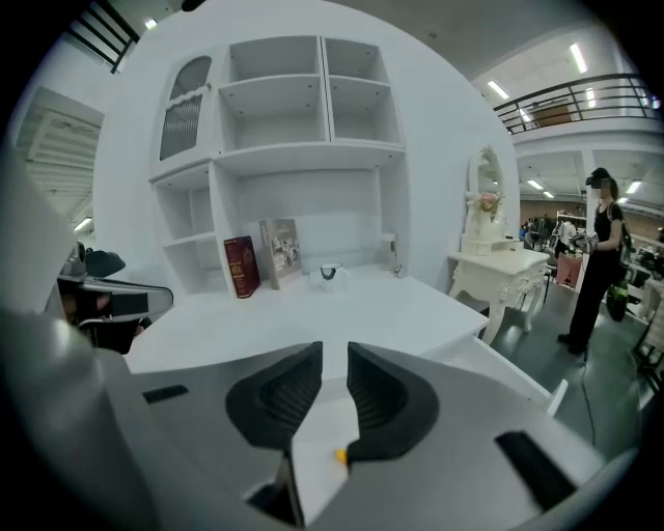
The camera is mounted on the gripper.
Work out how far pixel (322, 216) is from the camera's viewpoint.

That's 748 mm.

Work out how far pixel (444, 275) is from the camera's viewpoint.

That's 1019 mm.

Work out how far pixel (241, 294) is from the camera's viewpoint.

That's 534 mm.

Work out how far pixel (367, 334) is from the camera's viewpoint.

That's 327 mm.

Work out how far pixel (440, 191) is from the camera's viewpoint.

That's 840 mm.

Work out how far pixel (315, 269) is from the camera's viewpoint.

That's 805 mm.

